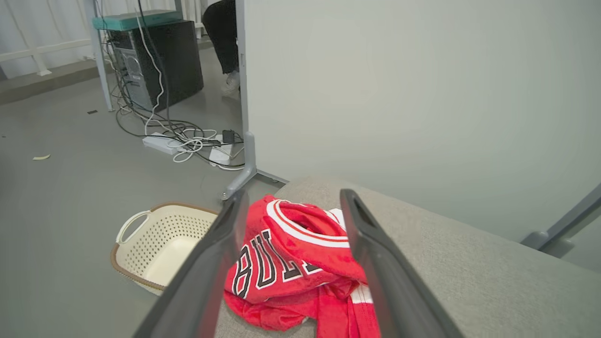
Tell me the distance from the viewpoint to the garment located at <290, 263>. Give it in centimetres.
23.9 cm
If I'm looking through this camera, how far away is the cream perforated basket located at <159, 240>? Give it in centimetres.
65.8 cm
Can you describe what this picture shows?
A gripper is positioned over a crumpled red jersey on a grey surface, with a cream basket to the left, a pale partition behind, and a black computer tower with tangled cables in the background.
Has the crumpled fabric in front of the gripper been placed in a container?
No, it's outside any container.
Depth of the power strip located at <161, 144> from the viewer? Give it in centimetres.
107.6 cm
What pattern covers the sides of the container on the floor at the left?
Its sides are covered with rows of small holes.
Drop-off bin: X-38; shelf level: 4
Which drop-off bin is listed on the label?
The drop-off bin listed is X-38.
